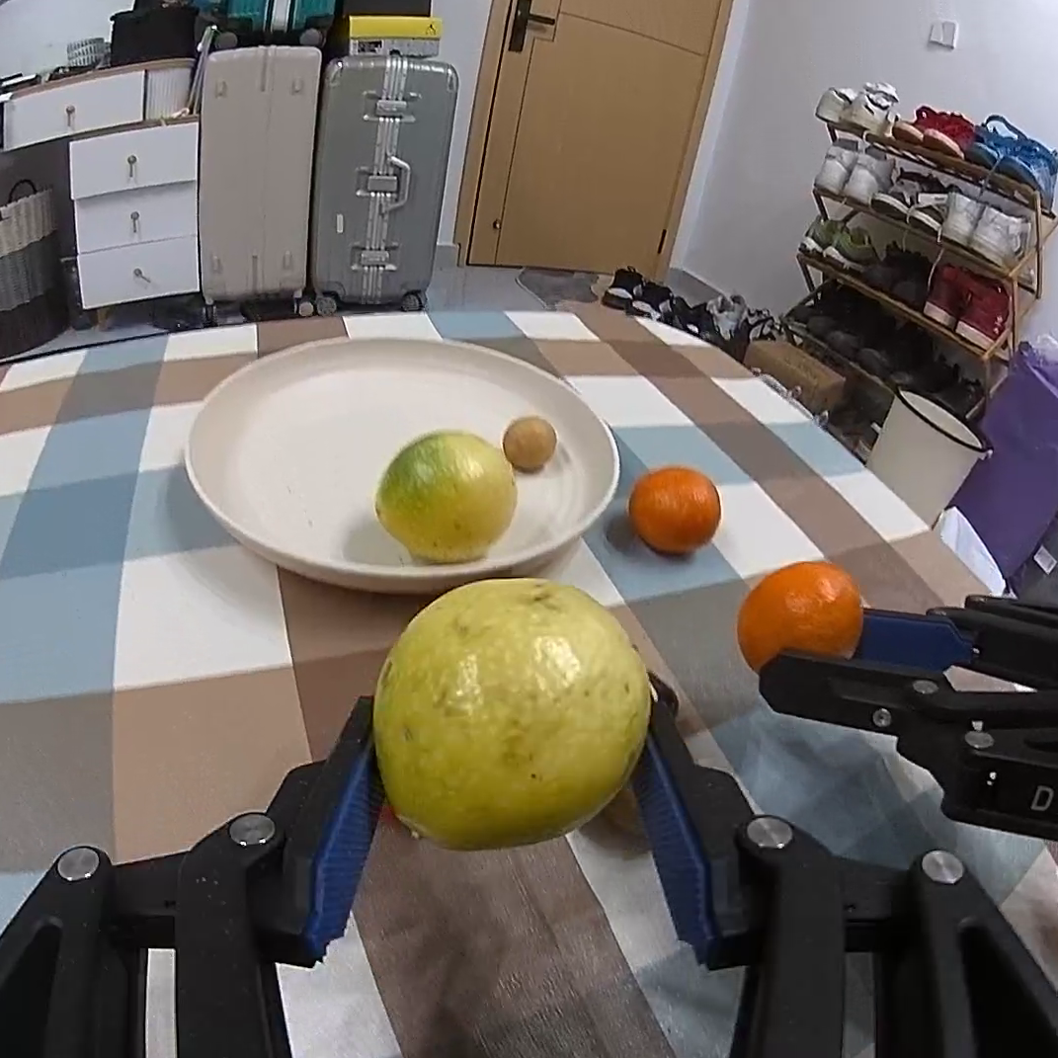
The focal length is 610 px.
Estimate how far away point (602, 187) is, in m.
2.215
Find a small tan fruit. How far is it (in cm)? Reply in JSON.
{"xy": [529, 438], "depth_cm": 32.1}
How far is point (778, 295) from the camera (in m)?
2.046
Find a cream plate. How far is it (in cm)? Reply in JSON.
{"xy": [293, 443], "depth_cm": 31.7}
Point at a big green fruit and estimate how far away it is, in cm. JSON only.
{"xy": [514, 692], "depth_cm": 9.6}
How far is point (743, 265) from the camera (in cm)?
219.1
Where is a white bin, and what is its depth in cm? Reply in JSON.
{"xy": [925, 451], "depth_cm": 116.5}
